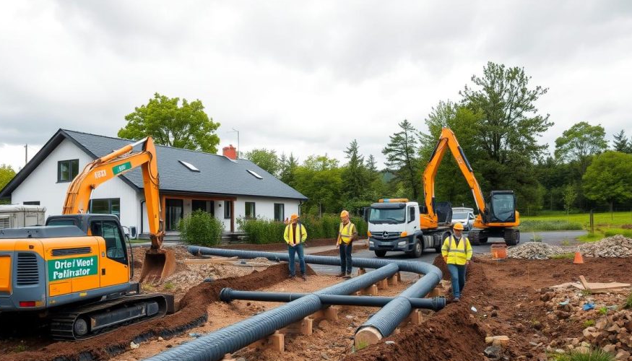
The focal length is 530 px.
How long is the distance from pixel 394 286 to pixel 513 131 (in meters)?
44.0

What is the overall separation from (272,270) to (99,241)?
673cm

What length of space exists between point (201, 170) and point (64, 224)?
921 inches

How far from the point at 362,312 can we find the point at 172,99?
46.5 m

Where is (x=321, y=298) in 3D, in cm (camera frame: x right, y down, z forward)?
(9, 212, 957)

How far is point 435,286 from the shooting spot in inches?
478

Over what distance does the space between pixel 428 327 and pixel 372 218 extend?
14.8 metres

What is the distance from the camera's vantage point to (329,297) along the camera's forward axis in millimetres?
9610

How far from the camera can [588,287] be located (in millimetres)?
10669

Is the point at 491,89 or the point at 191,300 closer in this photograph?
the point at 191,300

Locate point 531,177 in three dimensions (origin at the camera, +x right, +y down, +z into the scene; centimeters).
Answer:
(2066, -30, 5176)

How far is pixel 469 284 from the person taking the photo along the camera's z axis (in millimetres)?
12637

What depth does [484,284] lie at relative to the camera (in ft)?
43.1

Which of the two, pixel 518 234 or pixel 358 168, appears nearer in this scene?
pixel 518 234

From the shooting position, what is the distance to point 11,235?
27.2ft

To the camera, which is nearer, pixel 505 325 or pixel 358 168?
pixel 505 325

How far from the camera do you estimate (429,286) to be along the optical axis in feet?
37.3

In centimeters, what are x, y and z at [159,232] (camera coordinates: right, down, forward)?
(-405, 135, 1372)

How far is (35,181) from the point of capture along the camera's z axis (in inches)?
1200

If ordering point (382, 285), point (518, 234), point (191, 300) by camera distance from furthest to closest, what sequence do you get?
point (518, 234)
point (382, 285)
point (191, 300)

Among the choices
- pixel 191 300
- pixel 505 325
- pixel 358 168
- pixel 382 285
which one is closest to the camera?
pixel 505 325

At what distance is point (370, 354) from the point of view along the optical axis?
583 cm

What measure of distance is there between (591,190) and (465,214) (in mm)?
52259
